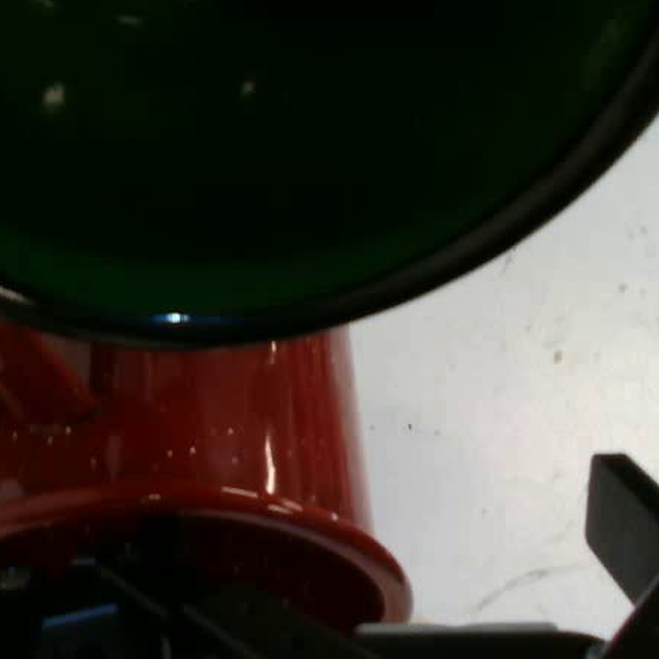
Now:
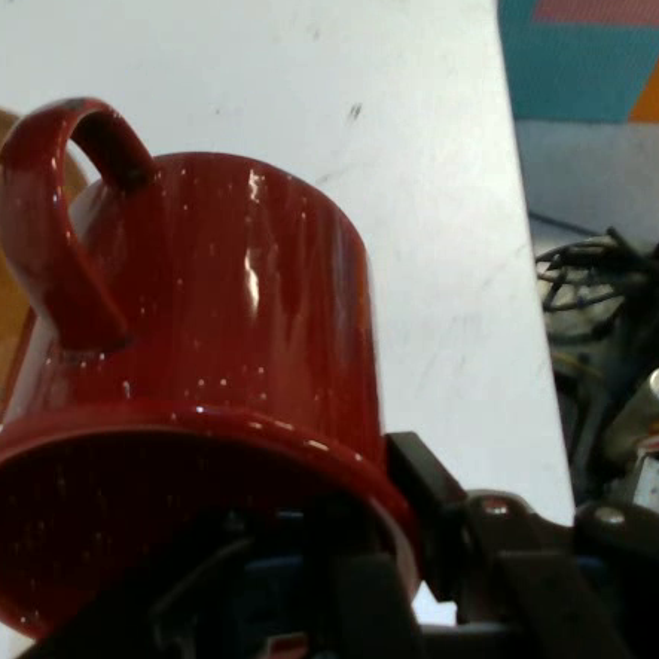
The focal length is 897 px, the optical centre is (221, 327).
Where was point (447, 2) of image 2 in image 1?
out of view
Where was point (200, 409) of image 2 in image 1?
moved
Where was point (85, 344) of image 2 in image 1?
moved
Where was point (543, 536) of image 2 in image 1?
on the gripper
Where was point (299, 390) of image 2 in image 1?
moved
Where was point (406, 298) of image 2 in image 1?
out of view
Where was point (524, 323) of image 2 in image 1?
out of view
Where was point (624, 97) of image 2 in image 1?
out of view
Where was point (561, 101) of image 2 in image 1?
out of view
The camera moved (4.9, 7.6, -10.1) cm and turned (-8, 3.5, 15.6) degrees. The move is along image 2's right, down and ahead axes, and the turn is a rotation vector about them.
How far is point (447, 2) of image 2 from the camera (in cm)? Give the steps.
Match in image 1: out of view, so can't triangulate
Estimated depth ≈ 44.1 cm
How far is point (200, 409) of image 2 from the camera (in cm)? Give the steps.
Match in image 1: it moved, so can't triangulate
Estimated depth ≈ 13.3 cm
